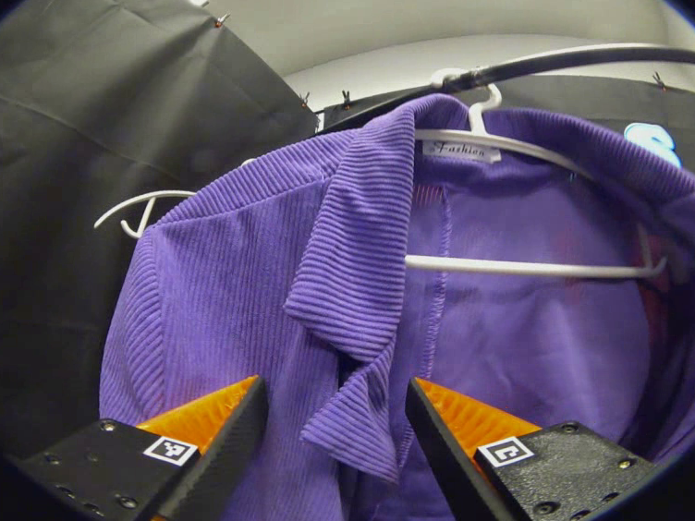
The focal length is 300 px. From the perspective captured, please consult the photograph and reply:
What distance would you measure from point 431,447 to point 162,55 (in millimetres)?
895

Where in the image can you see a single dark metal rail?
(581, 59)

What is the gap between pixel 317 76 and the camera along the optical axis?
2.20 m

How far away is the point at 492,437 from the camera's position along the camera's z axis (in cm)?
7.9

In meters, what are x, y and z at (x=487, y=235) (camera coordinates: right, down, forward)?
(0.082, -0.016, 0.159)

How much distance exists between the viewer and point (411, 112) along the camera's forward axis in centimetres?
13.8

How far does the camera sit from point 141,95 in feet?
1.43

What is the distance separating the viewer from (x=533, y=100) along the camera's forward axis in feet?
2.08

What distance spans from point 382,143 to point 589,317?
163 millimetres

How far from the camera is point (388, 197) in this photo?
128 millimetres

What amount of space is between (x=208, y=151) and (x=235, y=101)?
0.24 meters

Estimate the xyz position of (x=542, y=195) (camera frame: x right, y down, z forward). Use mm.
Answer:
(122, -44, 152)

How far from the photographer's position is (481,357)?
5.71 inches

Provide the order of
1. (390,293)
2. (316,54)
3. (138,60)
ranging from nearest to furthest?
1. (390,293)
2. (138,60)
3. (316,54)

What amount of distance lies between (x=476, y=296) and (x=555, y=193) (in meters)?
0.09

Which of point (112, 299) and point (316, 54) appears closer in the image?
point (112, 299)

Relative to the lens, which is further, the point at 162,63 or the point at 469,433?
the point at 162,63

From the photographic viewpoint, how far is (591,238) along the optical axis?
13.3 cm
